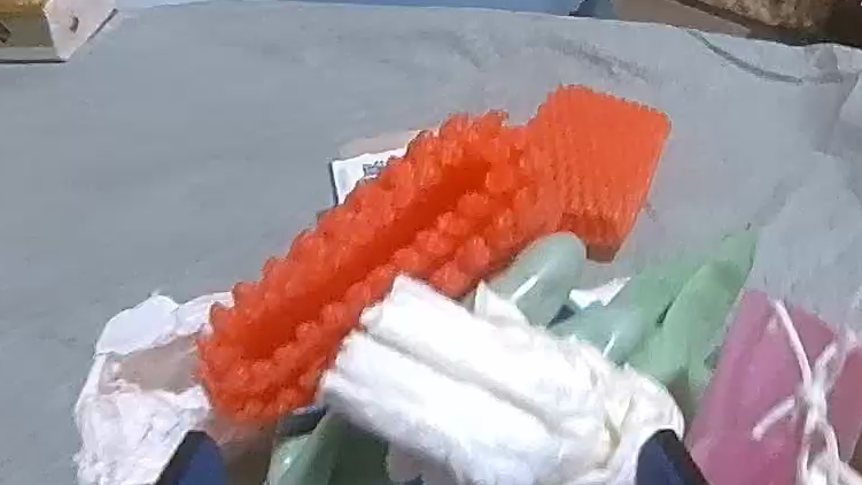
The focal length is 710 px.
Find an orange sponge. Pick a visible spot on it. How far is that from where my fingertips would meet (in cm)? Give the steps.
Where the fingertips would meet: at (431, 453), depth ≈ 13.1 cm
Orange sponge: at (468, 195), depth ≈ 16.7 cm
Forward = object depth − fingertip depth = 16.7 − 13.1 = 3.6 cm
Right of the fingertips ≈ 0.9 cm
Down from the fingertips ≈ -5.2 cm
Total distance = √(forward² + right² + down²) = √(3.6² + 0.9² + (-5.2)²) = 6.4 cm
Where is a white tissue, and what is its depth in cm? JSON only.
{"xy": [519, 429], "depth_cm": 13.6}
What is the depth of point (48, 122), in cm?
40.6
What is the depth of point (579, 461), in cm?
13.9
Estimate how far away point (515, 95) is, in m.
0.395
